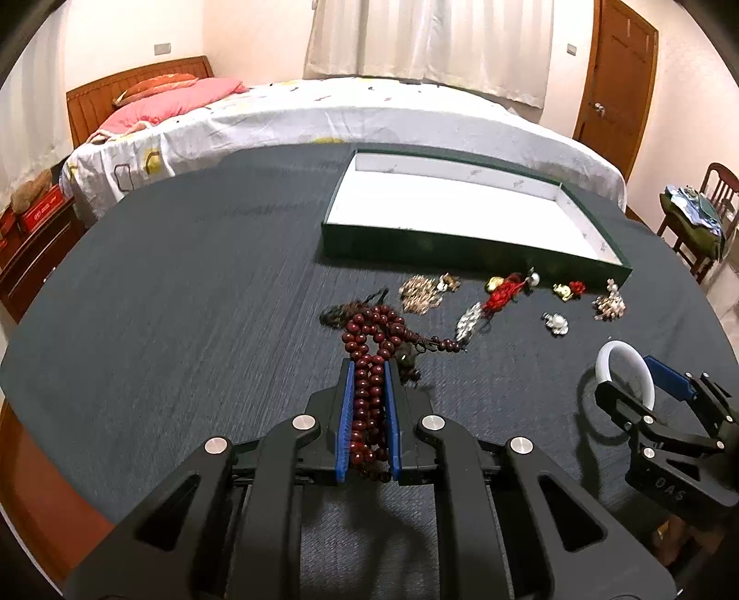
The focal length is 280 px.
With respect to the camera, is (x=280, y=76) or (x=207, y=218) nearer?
(x=207, y=218)

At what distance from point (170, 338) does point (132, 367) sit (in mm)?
41

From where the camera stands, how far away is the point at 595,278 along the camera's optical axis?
22.9cm

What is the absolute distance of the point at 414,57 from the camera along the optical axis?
1314 millimetres

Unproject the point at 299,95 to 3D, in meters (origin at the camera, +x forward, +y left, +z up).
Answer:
(0.760, 0.237, 0.680)

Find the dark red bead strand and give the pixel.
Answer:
(367, 405)

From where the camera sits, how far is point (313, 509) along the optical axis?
11.1 cm

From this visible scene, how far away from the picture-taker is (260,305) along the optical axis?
202 mm

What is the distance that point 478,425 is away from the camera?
0.146 meters

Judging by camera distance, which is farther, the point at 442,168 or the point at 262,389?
the point at 442,168

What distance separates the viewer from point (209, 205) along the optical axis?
309 mm

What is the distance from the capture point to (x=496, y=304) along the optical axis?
0.202 m

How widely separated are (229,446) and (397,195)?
32.1 cm

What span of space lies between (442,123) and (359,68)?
145.2cm

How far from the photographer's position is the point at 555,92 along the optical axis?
4.349ft

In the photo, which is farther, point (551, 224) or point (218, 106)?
point (218, 106)

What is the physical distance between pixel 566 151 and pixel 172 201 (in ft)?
2.729

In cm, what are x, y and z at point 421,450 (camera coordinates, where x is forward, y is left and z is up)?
(6.6, -1.4, -4.0)
